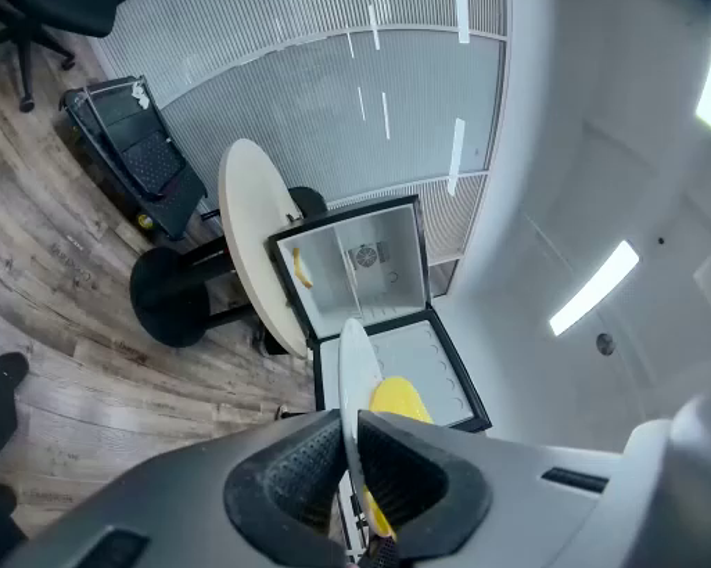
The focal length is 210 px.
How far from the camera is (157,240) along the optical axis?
2.690 feet

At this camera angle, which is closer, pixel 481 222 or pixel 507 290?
pixel 481 222

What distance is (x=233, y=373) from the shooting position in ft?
3.875

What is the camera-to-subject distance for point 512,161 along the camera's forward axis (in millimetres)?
1602

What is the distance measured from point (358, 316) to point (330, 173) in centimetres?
117.7

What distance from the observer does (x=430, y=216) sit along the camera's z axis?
6.522 feet

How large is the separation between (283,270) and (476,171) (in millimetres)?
1955

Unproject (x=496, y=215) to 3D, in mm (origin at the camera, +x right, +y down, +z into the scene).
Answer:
(1604, -809, 2113)

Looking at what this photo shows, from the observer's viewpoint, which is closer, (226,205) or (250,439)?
(250,439)

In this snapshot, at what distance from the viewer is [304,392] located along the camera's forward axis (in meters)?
2.150

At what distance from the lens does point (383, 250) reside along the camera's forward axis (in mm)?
848

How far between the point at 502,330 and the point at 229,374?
3.613 m

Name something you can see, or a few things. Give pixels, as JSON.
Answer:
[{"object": "corn", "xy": [395, 401]}, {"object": "plate", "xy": [352, 406]}]

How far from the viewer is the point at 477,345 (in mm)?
2873

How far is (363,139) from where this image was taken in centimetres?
130.8

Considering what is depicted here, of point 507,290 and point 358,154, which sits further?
point 507,290

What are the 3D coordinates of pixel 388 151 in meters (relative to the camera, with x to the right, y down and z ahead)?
(0.245, -0.974, 1.415)

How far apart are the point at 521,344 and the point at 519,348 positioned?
0.089 metres
